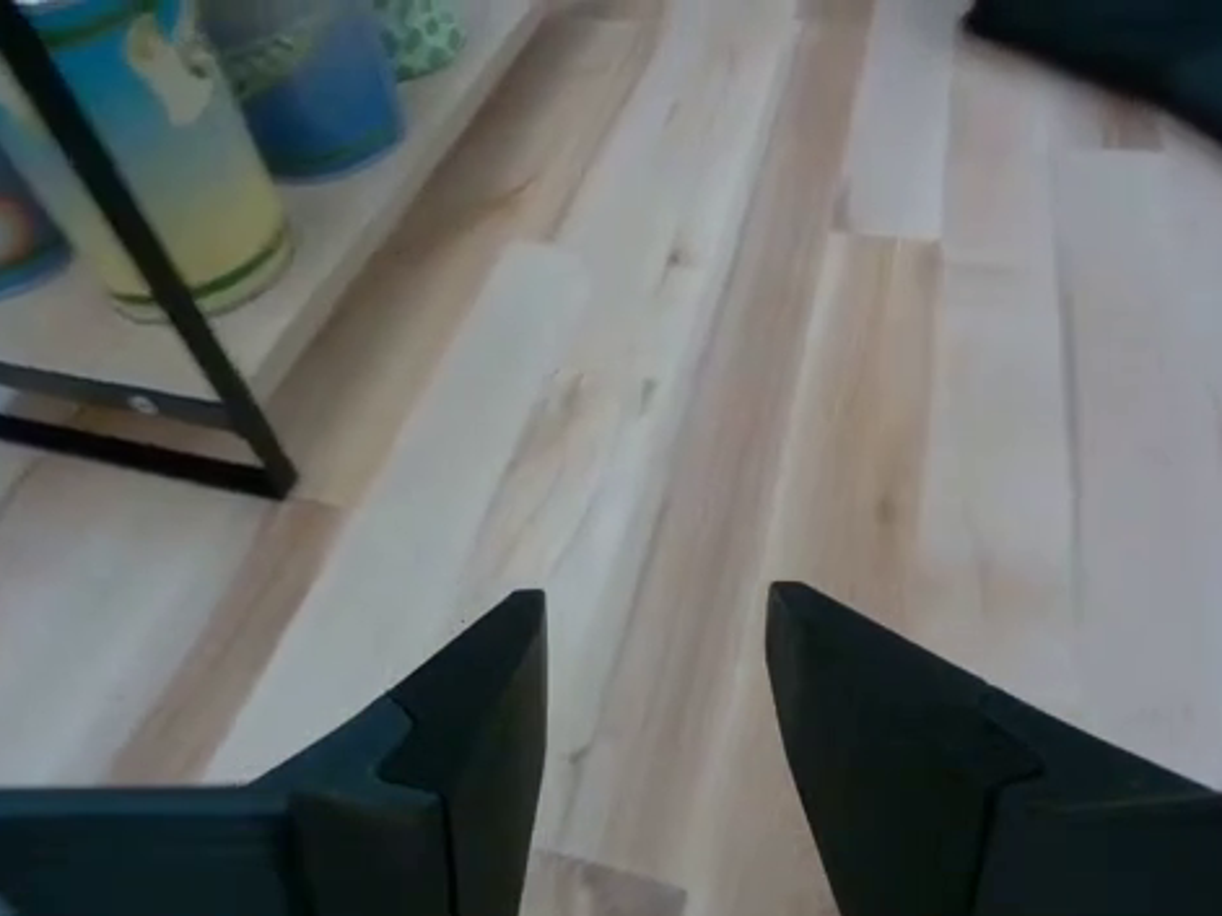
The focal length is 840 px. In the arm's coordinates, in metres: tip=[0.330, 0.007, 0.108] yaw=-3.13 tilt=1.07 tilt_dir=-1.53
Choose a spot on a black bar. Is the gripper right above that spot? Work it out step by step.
Black bar: pixel (45, 92)
Spot straight below the gripper: (654, 887)
Gap right in the image ≈ -0.120 m
Gap up in the image ≈ 0.117 m
Image right, in the arm's axes = (cos(yaw), sin(yaw)) = (cos(-3.13), sin(-3.13)) = (-1.000, -0.012)
Image up, in the arm's axes = (-sin(yaw), cos(yaw)) = (0.012, -1.000)
Move = gap right · image right + gap up · image up = -0.120 · (-1.000, -0.012) + 0.117 · (0.012, -1.000) = (0.121, -0.116) m
Goal = tip + move = (0.330, 0.007) + (0.121, -0.116) = (0.451, -0.109) m
Distance to move = √(0.121² + (-0.116)²) = 0.168 m
Lined up (within 0.02 m)? 0.168 ≥ 0.02, so no
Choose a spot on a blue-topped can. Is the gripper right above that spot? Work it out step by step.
Blue-topped can: pixel (304, 63)
Spot straight below the gripper: (654, 887)
Gap right in the image ≈ -0.106 m
Gap up in the image ≈ 0.241 m
Image right, in the arm's axes = (cos(yaw), sin(yaw)) = (cos(-3.13), sin(-3.13)) = (-1.000, -0.012)
Image up, in the arm's axes = (-sin(yaw), cos(yaw)) = (0.012, -1.000)
Move = gap right · image right + gap up · image up = -0.106 · (-1.000, -0.012) + 0.241 · (0.012, -1.000) = (0.109, -0.240) m
Goal = tip + move = (0.330, 0.007) + (0.109, -0.240) = (0.439, -0.233) m
Distance to move = √(0.109² + (-0.240)²) = 0.264 m
Lined up (within 0.02 m)? 0.264 ≥ 0.02, so no
